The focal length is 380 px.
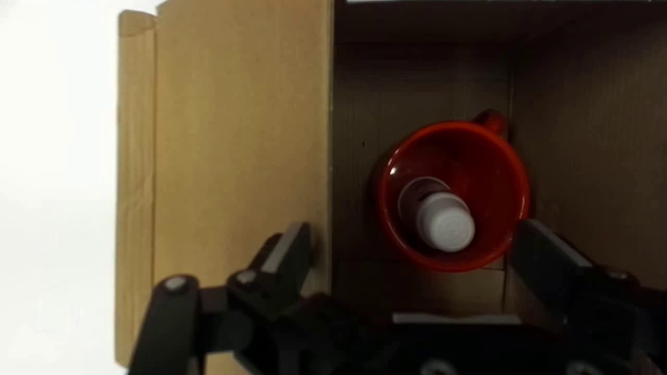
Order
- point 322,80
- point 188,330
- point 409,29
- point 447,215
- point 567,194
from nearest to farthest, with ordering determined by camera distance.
point 188,330 < point 322,80 < point 447,215 < point 567,194 < point 409,29

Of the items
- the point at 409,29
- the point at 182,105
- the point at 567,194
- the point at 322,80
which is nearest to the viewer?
the point at 322,80

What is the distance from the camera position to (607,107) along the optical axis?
0.696 feet

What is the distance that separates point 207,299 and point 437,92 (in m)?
0.254

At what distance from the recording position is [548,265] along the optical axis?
13.2 cm

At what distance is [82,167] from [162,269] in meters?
0.180

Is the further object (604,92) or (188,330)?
(604,92)

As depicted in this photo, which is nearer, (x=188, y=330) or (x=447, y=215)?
(x=188, y=330)

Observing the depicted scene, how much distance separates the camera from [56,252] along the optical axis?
0.315 metres

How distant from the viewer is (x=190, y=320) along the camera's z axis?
0.094 meters

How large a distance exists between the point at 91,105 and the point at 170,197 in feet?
0.601

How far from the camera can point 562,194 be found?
24.7 cm

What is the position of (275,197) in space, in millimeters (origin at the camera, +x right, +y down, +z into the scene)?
(-26, 4, 166)

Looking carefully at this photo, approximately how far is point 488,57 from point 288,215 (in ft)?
0.742

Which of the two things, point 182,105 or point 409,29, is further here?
point 409,29

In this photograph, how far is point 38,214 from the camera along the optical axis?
1.031ft

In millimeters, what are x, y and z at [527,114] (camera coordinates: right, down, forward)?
(143, -55, 284)

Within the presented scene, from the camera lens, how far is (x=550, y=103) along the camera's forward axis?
0.259 metres

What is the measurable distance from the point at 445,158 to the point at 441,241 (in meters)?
0.097

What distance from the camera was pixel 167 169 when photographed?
0.189 metres

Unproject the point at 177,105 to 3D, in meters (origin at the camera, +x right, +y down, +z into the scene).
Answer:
(-0.076, -0.040, 0.185)

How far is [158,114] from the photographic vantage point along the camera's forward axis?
190 millimetres

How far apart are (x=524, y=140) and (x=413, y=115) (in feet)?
0.278
